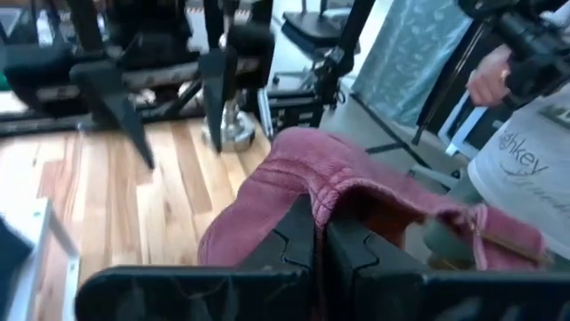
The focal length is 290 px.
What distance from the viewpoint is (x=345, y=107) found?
2.594m

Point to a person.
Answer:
[526, 160]

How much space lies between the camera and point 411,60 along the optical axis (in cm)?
222.9

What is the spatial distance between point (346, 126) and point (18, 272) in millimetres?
2255

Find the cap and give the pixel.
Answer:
(266, 196)

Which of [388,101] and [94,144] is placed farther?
[388,101]

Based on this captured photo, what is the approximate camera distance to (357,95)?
273.6 cm

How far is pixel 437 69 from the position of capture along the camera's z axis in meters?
2.178

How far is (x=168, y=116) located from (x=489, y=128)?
4.778ft

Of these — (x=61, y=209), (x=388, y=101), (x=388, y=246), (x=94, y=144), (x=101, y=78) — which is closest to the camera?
(x=388, y=246)

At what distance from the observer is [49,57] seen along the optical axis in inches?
7.46

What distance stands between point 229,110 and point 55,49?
47.9cm

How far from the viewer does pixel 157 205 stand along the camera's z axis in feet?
1.805

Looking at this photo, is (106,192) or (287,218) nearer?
(287,218)

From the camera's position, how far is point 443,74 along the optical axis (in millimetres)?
2226

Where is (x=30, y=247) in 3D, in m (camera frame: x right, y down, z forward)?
(-0.280, 0.092, 0.311)

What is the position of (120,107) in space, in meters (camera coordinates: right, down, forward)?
(-0.116, -0.039, 0.200)

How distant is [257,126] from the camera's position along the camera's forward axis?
777mm

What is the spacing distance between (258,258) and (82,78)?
0.198 metres
